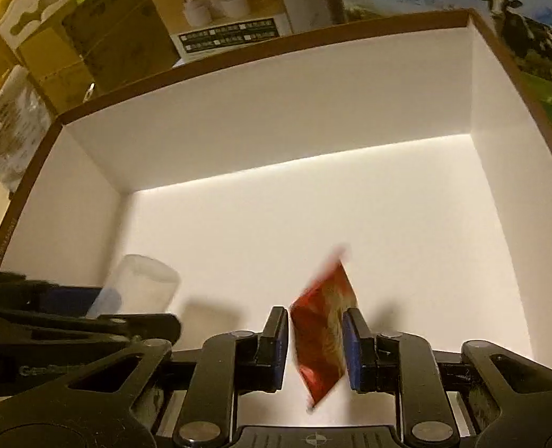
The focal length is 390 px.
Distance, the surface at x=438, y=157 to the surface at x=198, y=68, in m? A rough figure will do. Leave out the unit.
0.19
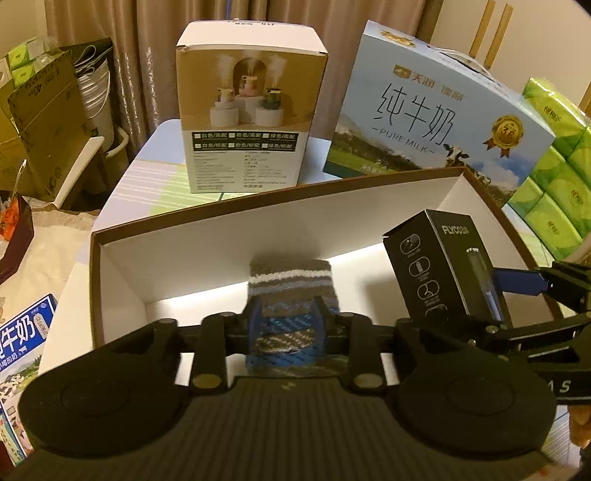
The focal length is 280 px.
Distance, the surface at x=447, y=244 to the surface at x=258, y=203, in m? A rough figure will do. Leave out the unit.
0.12
